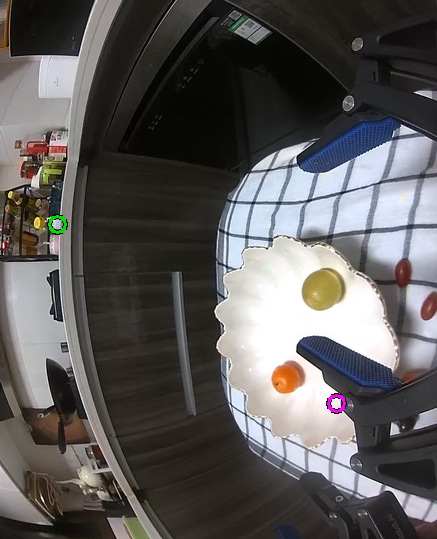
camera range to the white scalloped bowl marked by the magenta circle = 254 mm.
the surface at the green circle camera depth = 790 mm.
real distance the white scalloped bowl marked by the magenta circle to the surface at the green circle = 1042 mm.
